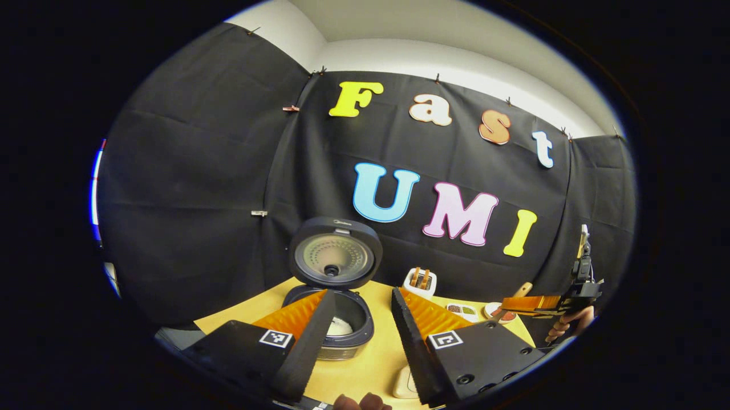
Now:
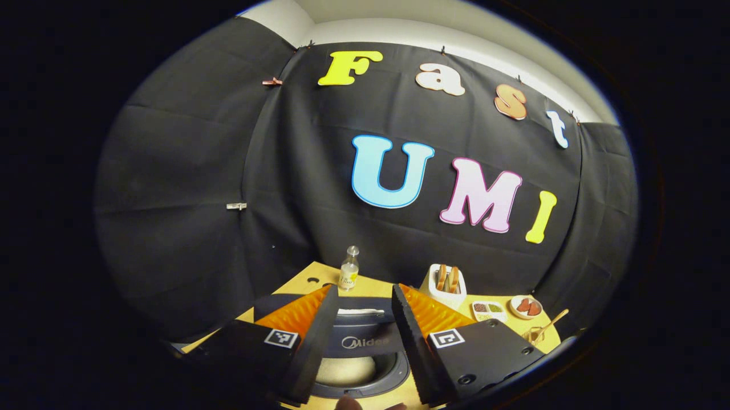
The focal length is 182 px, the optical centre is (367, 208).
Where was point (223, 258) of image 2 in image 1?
[242, 254]
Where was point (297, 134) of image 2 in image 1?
[312, 158]
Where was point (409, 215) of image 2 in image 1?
[398, 228]
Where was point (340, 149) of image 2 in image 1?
[344, 173]
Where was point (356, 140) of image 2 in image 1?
[357, 166]
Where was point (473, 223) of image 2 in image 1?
[452, 237]
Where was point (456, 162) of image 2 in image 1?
[437, 185]
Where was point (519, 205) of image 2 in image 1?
[495, 222]
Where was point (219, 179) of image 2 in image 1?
[246, 190]
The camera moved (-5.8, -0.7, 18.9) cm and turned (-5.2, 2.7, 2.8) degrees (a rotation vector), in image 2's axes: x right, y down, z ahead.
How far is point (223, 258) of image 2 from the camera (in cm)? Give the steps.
In image 1: (242, 254)
Lens distortion: too large to triangulate
Depth by eye: about 62.4 cm
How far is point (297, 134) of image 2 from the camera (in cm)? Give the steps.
In image 1: (312, 158)
Lens distortion: too large to triangulate
Depth by eye: about 70.6 cm
